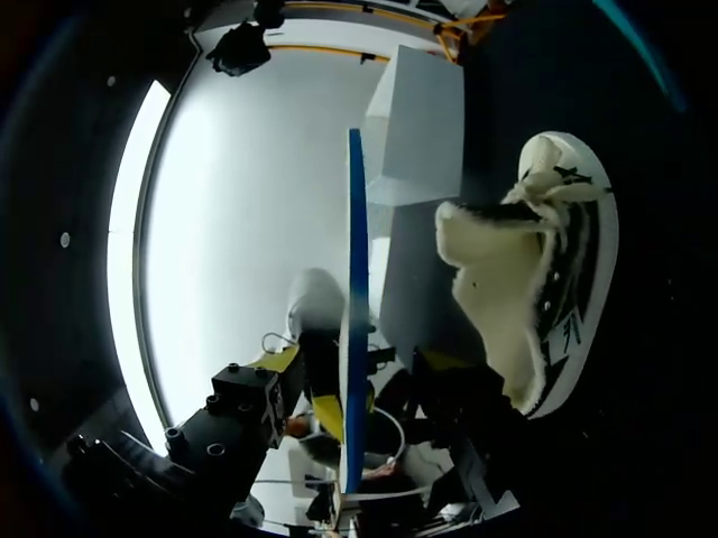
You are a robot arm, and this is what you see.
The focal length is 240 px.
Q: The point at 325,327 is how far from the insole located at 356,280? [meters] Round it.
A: Just about 0.18m.
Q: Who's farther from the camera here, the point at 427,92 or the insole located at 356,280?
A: Probably the point at 427,92.
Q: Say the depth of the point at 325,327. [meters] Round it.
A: Its depth is about 0.24m.
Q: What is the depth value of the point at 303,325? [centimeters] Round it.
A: Around 25cm.
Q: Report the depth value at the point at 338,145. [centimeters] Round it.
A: I'd estimate 151cm.
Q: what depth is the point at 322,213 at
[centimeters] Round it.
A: That's 156cm.
